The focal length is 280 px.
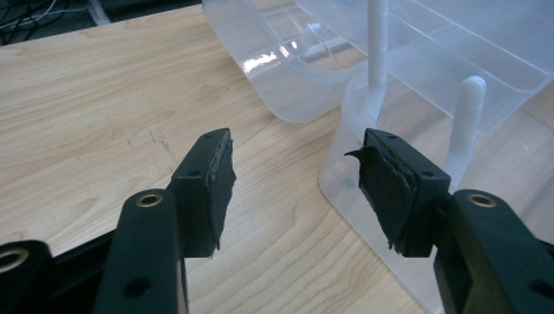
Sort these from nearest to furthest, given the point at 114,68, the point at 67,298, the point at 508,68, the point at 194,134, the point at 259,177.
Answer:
1. the point at 67,298
2. the point at 508,68
3. the point at 259,177
4. the point at 194,134
5. the point at 114,68

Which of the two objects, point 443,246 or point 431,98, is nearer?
point 443,246

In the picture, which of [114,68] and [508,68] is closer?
[508,68]

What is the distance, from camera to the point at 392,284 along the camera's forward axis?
0.215 m

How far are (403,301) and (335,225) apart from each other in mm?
73

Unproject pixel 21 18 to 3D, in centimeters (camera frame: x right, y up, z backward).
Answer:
(-125.4, 67.8, -138.6)

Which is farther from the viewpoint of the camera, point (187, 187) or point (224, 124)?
point (224, 124)

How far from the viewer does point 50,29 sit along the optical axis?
1.371 metres

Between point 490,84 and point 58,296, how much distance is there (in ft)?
0.552

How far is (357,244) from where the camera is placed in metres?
0.231

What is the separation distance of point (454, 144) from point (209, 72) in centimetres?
27.1

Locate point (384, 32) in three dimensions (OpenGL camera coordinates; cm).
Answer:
(5.8, 6.7, -15.1)

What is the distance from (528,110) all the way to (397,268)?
12.11 inches

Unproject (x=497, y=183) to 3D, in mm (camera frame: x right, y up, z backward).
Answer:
(222, -27, -284)

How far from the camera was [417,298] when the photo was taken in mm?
210

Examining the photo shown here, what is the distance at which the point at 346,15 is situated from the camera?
18.2 cm

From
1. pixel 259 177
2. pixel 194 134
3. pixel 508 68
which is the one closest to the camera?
pixel 508 68

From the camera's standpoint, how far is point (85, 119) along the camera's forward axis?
0.272 metres

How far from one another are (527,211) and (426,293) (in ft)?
0.482

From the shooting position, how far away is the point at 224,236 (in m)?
0.223

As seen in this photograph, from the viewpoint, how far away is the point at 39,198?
0.223m

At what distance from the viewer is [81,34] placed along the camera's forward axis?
34.7 centimetres

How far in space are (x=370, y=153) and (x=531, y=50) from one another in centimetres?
18.2
